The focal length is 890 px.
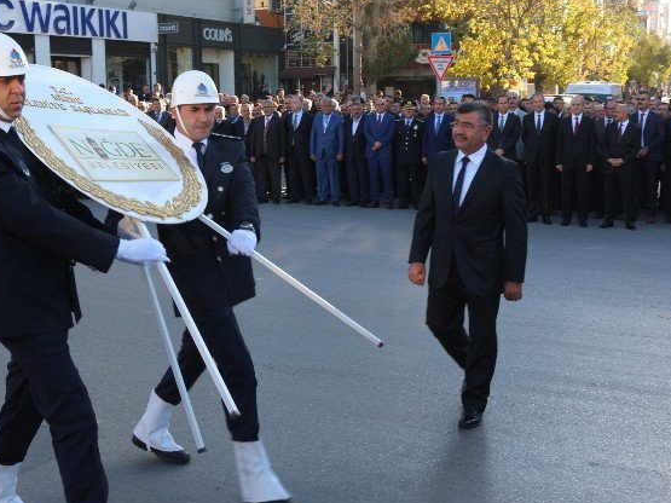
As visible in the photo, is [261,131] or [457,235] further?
[261,131]

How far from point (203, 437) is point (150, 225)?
9.20 meters

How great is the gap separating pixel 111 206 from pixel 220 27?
36.7 meters

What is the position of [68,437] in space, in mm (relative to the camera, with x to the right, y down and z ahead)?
(-1066, 741, 3523)

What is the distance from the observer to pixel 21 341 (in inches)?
141

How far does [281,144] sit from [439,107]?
337 centimetres

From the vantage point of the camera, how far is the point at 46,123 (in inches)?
152

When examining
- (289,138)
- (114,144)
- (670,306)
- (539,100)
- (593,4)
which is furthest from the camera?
(593,4)

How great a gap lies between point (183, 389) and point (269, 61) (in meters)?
40.6

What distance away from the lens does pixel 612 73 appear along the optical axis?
42.8 metres

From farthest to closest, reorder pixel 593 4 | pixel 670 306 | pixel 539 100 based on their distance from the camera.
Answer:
pixel 593 4
pixel 539 100
pixel 670 306

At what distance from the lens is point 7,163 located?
350 centimetres

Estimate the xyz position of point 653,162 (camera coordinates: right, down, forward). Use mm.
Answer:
(5091, -1423, 14431)

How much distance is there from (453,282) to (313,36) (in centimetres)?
4069

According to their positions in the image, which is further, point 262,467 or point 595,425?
point 595,425

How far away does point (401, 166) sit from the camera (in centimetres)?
1622

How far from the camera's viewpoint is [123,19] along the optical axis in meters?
32.9

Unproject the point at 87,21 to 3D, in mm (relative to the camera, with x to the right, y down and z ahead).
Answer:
(-8696, -8083, 31091)

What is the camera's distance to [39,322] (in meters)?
3.56

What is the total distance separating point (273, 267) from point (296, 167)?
45.0 feet

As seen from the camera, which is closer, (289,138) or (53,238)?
(53,238)

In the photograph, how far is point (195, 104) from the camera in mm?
4320

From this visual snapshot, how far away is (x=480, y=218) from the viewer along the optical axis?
5.44 m
